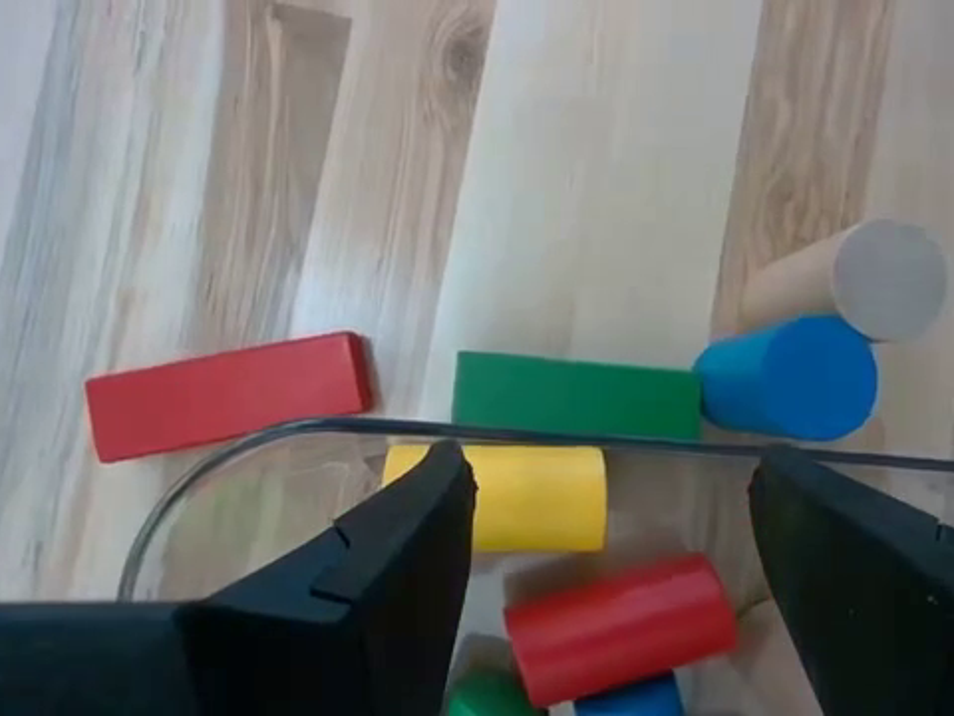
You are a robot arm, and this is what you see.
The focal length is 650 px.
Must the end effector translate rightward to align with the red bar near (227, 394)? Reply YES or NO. NO
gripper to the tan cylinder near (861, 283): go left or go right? right
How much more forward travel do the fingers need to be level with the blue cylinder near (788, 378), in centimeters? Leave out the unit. 4.3
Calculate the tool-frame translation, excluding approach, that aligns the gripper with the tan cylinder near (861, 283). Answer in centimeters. right 6.3 and up 2.1
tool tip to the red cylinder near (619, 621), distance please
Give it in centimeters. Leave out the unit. 8.3
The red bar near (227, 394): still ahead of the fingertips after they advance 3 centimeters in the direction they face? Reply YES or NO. YES
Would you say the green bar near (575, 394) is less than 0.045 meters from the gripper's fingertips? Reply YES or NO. NO
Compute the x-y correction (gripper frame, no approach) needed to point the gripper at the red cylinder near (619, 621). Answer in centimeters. right 0.8 and down 7.0
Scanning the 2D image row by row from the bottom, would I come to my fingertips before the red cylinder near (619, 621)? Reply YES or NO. NO
